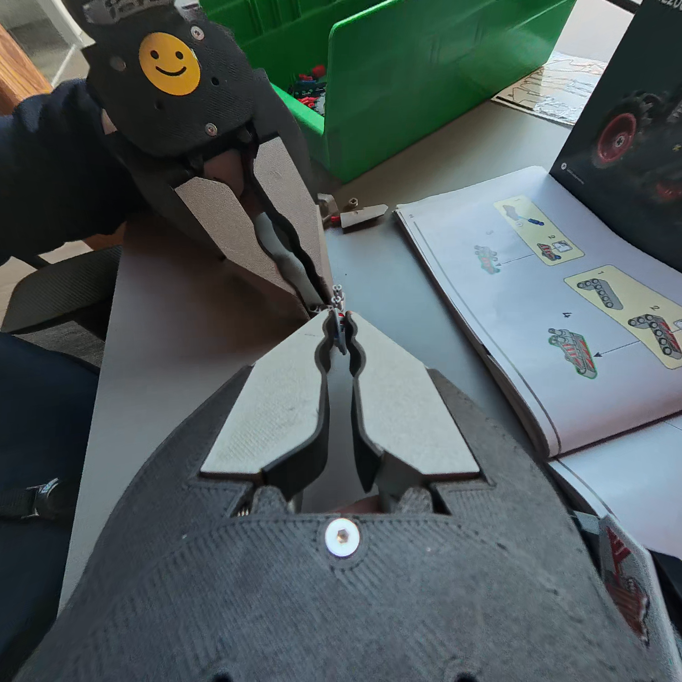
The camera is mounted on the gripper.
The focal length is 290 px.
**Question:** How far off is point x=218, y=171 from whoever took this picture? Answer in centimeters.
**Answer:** 17.1 cm

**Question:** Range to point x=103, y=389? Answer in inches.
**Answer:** 7.6 in

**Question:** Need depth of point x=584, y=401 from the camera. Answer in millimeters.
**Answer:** 138 mm

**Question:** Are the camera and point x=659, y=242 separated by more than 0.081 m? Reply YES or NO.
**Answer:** YES

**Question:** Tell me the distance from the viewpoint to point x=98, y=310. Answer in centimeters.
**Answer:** 35.4 cm

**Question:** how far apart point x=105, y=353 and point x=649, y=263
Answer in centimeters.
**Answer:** 36.4 cm

